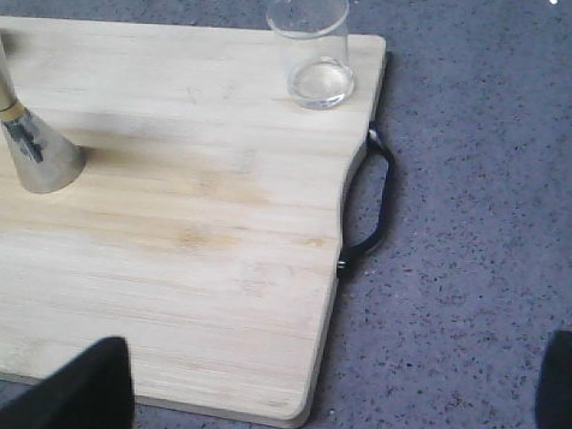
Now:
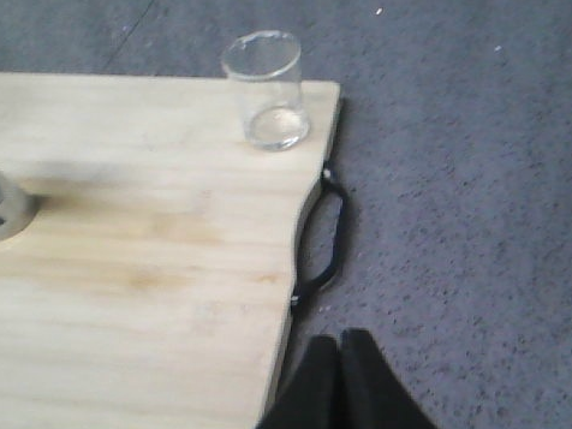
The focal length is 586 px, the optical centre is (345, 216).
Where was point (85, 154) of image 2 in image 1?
[129, 106]
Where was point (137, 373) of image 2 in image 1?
[188, 331]
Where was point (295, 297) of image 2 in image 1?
[341, 261]
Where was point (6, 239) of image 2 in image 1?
[56, 191]
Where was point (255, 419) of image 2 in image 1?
[303, 379]
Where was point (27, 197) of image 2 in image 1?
[74, 149]
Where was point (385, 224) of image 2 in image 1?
[431, 188]
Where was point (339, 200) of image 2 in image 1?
[385, 161]
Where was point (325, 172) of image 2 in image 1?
[371, 133]
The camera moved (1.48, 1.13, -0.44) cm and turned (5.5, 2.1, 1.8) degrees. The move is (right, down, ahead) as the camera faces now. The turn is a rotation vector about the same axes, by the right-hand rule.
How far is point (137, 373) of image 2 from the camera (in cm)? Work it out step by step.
In image 1: (188, 331)
Lens distortion: small
Corrected for the turn = (188, 331) rotated by (-5.5, -2.1, -1.8) degrees = (165, 398)
Disparity in x = 165 − 137 = 28 px
Pixels from centre = 165 − 345 = -180 px
Depth = (focal length × move right − pixels from centre × move ahead) ÷ disparity = (586 × 1.48 − (-180) × (-0.44)) ÷ 28 = (867.28 − 79.2) ÷ 28 = 788.08 ÷ 28 = 28.1 cm
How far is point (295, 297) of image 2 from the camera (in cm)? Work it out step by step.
In image 1: (341, 261)
Lens distortion: small
Corrected for the turn = (341, 261) rotated by (-5.5, -2.1, -1.8) degrees = (322, 319)
Disparity in x = 322 − 295 = 27 px
Pixels from centre = 322 − 345 = -23 px
Depth = (focal length × move right − pixels from centre × move ahead) ÷ disparity = (586 × 1.48 − (-23) × (-0.44)) ÷ 27 = (867.28 − 10.12) ÷ 27 = 857.16 ÷ 27 = 31.7 cm
